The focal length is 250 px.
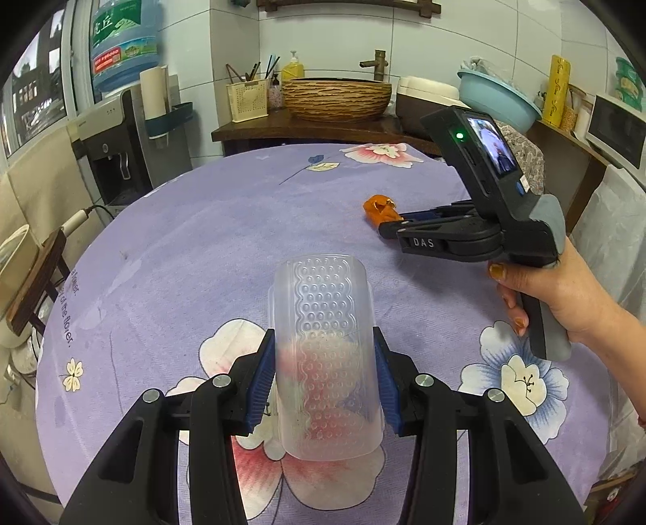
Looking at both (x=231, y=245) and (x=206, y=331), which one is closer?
(x=206, y=331)

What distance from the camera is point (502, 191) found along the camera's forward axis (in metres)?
0.110

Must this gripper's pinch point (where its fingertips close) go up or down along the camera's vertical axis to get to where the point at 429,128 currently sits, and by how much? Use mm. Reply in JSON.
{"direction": "up", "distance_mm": 127}

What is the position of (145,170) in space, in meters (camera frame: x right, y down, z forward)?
(-0.584, -0.331, 0.608)

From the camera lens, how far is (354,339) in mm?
121

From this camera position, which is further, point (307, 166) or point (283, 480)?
point (307, 166)

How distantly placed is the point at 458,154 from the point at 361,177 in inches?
8.97

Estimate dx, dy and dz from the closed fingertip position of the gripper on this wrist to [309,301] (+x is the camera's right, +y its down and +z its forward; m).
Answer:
(-0.008, -0.019, 0.001)

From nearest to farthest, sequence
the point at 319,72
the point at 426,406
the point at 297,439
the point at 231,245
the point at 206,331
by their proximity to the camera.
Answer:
the point at 426,406
the point at 297,439
the point at 206,331
the point at 231,245
the point at 319,72

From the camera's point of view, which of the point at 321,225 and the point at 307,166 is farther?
the point at 307,166

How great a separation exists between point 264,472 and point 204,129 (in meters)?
0.985

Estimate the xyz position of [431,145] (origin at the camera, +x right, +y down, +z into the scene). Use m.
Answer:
(0.313, -0.368, 0.606)

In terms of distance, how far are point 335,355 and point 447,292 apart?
0.157 m

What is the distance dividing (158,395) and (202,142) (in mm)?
976

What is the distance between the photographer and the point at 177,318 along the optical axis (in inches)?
7.58

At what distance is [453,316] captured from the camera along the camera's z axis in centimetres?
20.3

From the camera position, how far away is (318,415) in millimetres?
105

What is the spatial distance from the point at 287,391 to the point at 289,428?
2.0 cm

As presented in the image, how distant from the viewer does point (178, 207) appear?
0.296m

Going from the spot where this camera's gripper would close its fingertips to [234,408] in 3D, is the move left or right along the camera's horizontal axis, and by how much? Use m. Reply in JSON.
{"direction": "left", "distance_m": 0.028}

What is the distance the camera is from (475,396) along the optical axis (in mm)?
68

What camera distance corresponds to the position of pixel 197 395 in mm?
65

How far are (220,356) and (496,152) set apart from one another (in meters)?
0.249

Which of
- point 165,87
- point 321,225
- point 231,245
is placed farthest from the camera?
point 165,87

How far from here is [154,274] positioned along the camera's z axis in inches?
8.72

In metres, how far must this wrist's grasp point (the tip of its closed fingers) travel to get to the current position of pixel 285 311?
0.025

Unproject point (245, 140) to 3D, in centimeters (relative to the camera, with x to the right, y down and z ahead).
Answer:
(-26.5, -44.2, 72.6)
